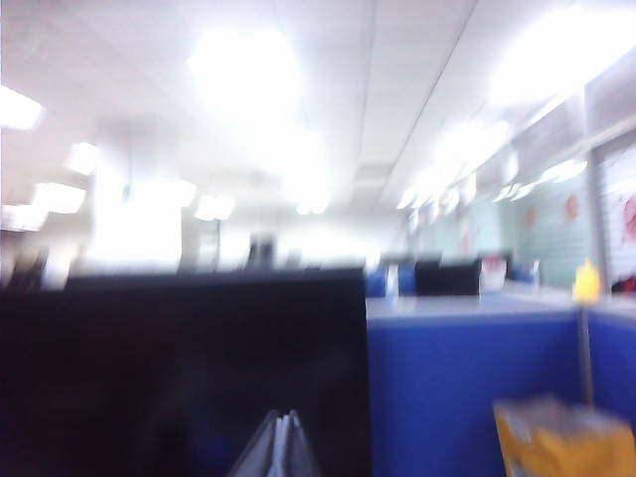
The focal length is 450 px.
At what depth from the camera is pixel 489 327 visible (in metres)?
0.666

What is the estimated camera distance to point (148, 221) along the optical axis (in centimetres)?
317.2

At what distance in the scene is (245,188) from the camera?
173.70 inches

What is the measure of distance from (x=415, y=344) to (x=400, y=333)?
0.088 ft

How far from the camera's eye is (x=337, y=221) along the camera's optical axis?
444.0 centimetres

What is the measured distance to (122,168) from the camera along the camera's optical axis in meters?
3.218

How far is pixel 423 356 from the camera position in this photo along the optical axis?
2.143ft

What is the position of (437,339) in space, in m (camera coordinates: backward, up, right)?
(-0.657, -0.148, 0.166)

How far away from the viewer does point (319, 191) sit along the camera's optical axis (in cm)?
450.2

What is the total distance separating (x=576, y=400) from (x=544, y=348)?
0.091 m

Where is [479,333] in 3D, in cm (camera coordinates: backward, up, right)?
(-66.3, -14.1, 22.8)

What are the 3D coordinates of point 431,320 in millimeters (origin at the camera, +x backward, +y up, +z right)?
(-659, -121, 157)

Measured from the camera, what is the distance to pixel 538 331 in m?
0.672

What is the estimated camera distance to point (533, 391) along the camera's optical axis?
2.175 feet
